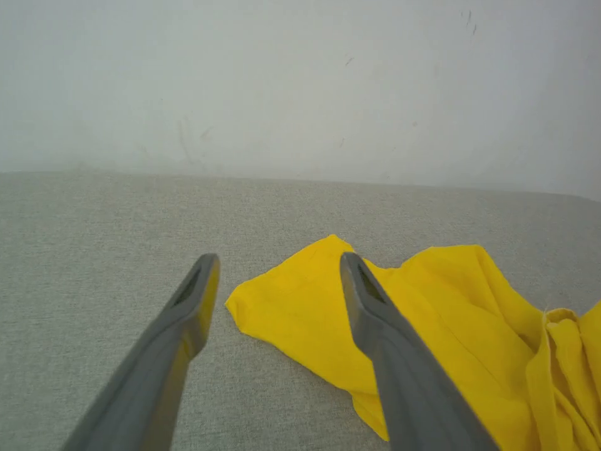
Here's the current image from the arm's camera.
If I'm looking through this camera, how far away is the spot at pixel (373,137)?
A: 103.3 inches B: 47.3 inches C: 21.6 inches D: 225.8 inches
C: 21.6 inches
How far is the spot at pixel (4,121) from where the picture was taken?
A: 34.6 inches B: 72.7 inches C: 16.5 inches
C: 16.5 inches
What's the camera's distance to the spot at pixel (26,223)?
A: 10.6 inches B: 7.1 inches C: 23.4 inches D: 15.8 inches
A: 10.6 inches
Find the depth of the spot at pixel (450,227).
A: 26.1 inches B: 15.2 inches
B: 15.2 inches
Determine the additional camera distance of the spot at pixel (77,118) over the spot at pixel (275,365).
A: 9.1 inches B: 4.5 inches
A: 9.1 inches
